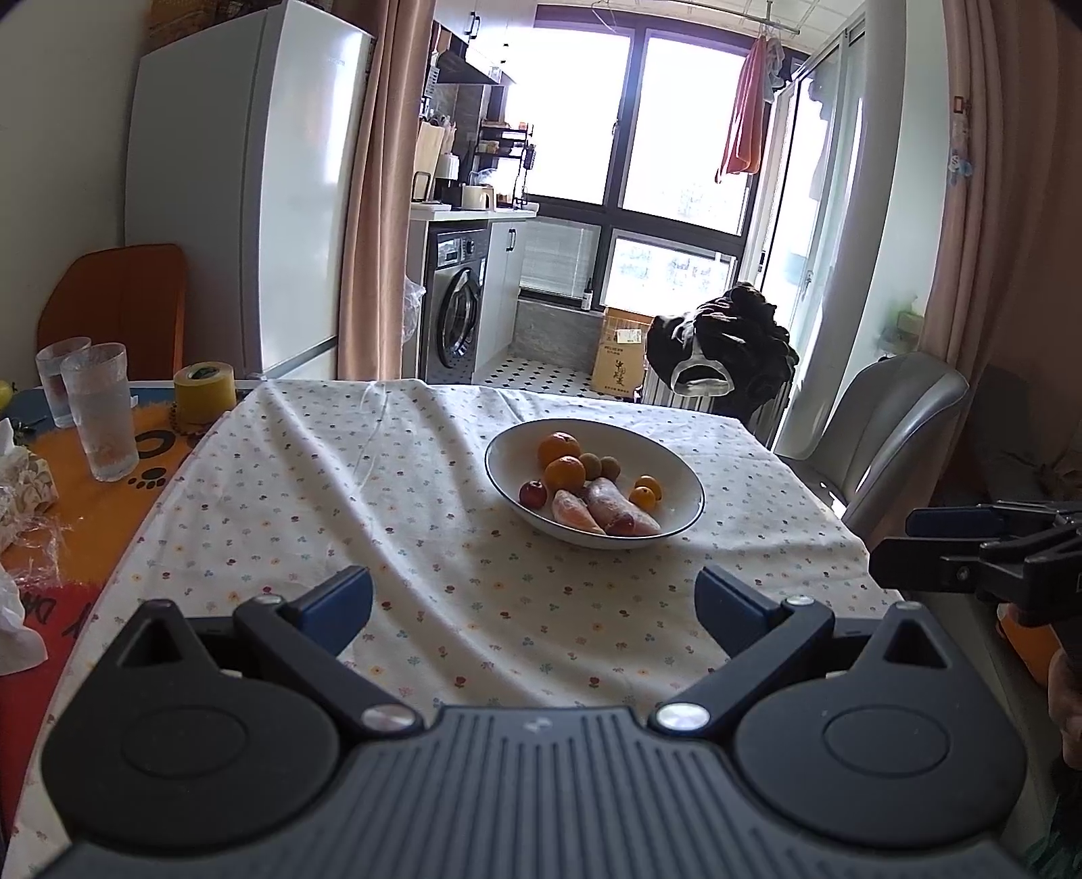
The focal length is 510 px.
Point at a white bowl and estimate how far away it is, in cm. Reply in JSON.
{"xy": [512, 465], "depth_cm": 47.6}
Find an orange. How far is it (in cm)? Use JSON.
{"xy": [554, 447], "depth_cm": 49.1}
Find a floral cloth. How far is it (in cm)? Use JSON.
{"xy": [317, 477], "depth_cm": 42.5}
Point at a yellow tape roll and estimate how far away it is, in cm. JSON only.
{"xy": [204, 392], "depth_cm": 48.1}
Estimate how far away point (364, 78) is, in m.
0.960
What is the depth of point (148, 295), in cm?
81.9
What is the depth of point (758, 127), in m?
1.683
